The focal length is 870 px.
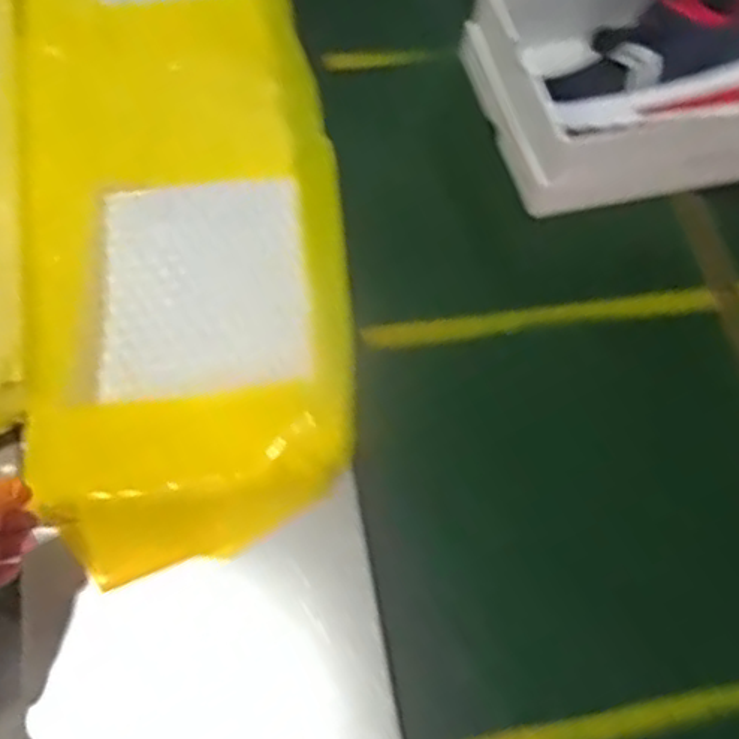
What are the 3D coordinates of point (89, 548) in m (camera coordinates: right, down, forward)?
(-0.214, 0.136, 0.661)

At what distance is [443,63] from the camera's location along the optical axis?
38.07 inches

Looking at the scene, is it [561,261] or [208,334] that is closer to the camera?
[208,334]

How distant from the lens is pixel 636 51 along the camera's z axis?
0.828 metres

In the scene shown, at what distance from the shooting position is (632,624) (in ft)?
2.679

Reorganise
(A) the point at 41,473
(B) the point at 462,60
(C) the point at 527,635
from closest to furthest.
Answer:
(A) the point at 41,473 → (C) the point at 527,635 → (B) the point at 462,60

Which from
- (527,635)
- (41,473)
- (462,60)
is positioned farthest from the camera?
(462,60)

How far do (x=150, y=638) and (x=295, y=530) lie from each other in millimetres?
144

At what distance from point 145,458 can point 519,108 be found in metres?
0.503

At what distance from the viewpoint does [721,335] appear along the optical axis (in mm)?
850

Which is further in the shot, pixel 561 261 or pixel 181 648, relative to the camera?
pixel 561 261

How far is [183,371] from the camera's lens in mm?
738

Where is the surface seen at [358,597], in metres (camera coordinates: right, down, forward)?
(-0.010, 0.189, 0.724)

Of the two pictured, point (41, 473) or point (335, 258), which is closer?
point (41, 473)

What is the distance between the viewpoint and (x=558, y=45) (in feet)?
3.302

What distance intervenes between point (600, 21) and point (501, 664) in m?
0.704

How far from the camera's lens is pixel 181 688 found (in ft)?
2.263

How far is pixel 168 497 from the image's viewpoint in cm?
65.7

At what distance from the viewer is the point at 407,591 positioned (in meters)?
0.850

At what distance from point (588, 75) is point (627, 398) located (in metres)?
0.327

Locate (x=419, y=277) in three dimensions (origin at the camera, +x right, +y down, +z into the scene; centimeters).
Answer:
(5.3, -9.7, 92.5)

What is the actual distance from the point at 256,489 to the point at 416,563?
0.814 feet

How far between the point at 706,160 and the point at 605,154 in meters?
0.134
